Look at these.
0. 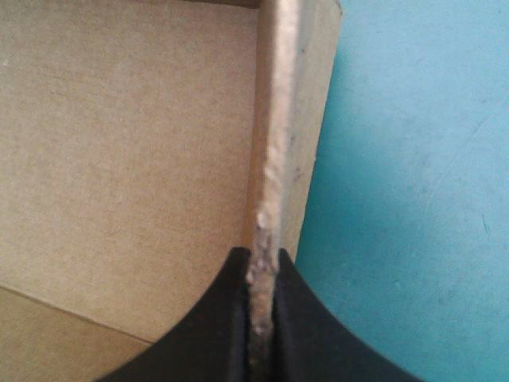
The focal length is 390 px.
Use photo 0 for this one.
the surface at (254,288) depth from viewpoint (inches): 3.7
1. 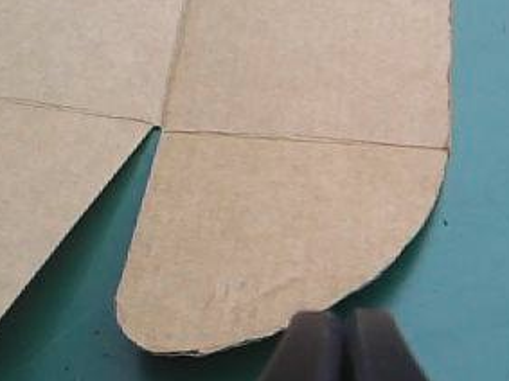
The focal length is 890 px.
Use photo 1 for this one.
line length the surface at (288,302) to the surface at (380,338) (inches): 6.0
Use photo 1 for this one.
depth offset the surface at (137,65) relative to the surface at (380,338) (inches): 8.0
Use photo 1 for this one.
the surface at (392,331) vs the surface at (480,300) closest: surface at (392,331)
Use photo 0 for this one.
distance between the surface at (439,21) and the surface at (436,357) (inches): 6.2
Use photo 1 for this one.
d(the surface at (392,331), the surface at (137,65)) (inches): 8.5
